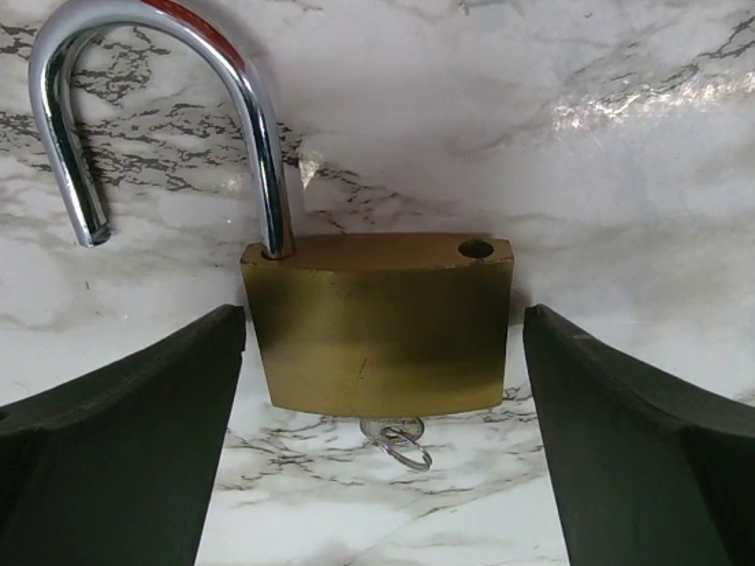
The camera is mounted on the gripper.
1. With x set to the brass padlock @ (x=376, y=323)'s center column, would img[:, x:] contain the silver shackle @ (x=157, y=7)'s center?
no
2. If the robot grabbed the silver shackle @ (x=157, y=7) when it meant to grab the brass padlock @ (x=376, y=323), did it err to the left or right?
left
